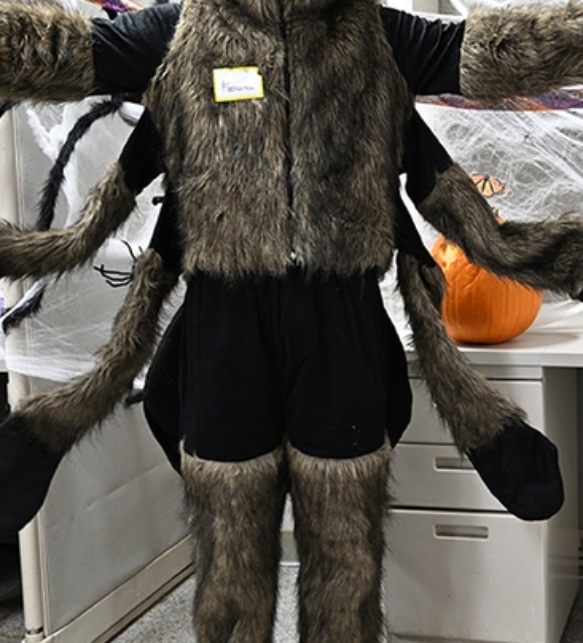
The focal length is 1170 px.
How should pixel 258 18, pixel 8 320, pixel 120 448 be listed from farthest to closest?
pixel 120 448
pixel 8 320
pixel 258 18

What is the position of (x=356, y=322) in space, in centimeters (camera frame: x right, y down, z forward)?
(11, 0, 197)

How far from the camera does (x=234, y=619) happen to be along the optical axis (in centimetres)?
206

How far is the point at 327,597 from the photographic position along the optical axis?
204 centimetres

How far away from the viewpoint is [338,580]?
6.65 feet

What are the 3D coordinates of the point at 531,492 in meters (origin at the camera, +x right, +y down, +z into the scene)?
(0.43, 0.30, 2.12)

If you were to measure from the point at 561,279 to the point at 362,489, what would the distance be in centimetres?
49

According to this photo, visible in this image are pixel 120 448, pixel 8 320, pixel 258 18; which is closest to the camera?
pixel 258 18

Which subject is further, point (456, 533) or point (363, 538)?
point (456, 533)

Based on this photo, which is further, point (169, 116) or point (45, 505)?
point (45, 505)

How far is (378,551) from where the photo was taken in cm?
207

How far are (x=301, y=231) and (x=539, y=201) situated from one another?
3.13 ft

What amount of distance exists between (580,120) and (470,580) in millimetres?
1017

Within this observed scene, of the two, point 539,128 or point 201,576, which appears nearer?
point 201,576

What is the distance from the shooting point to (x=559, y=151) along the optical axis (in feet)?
8.57

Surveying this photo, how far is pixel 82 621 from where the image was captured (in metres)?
2.58

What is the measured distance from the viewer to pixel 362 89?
1.91 metres

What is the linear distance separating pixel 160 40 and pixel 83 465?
1059 mm

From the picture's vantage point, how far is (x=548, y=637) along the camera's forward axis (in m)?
2.42

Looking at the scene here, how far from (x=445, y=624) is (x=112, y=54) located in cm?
133

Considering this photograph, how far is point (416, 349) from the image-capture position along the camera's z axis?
2107 millimetres

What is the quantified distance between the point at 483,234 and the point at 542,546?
0.71 m

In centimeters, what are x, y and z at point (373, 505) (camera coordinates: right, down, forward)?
(14, 31, 204)
